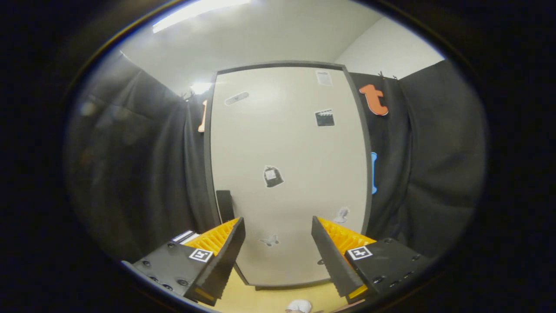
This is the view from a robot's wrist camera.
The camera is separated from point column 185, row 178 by 80.1 centimetres.
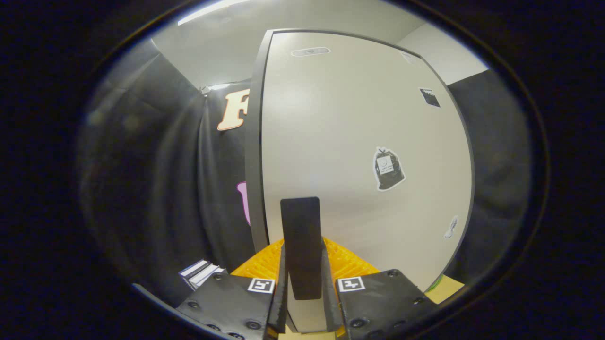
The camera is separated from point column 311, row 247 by 11.1 centimetres.
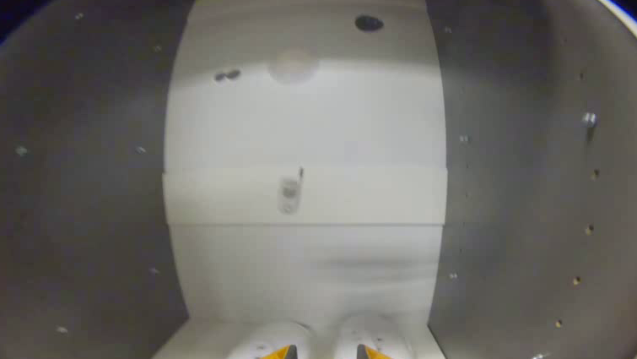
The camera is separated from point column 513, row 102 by 15.2 centimetres.
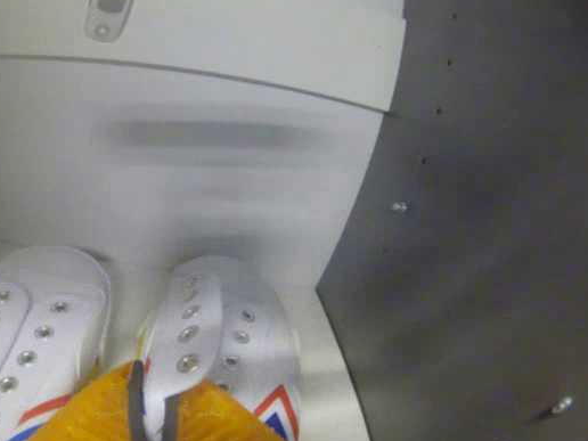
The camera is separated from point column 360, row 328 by 20.5 centimetres.
